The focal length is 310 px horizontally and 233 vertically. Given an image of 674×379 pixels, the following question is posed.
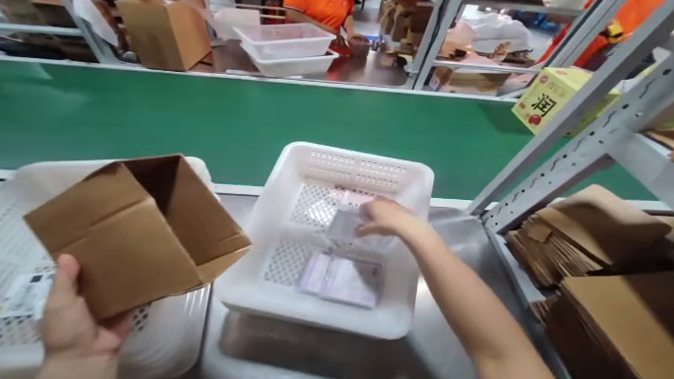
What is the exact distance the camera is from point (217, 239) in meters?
0.34

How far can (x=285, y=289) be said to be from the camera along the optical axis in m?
0.59

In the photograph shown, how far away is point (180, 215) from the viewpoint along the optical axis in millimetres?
344

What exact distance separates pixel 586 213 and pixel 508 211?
0.536ft

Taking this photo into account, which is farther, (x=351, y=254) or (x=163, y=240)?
(x=351, y=254)

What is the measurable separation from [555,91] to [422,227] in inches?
47.50

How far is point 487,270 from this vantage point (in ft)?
2.70

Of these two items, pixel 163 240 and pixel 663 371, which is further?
pixel 663 371

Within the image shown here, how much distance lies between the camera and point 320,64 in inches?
57.03

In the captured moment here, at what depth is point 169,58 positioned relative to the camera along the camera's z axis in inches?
54.33

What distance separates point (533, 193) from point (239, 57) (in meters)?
1.81

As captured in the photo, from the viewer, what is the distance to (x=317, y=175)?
712 mm

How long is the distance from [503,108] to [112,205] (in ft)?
5.16

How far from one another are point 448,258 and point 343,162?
0.35 meters

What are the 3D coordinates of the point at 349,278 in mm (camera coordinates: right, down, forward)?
(25, 220, 607)

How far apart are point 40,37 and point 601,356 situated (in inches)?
101.69

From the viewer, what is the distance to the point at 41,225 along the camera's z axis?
0.981 feet

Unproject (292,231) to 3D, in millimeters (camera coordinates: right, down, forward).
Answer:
(-92, 114, 657)

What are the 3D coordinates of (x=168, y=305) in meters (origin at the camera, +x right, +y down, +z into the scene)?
(-0.218, 0.195, 0.415)

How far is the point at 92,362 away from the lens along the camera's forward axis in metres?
0.29
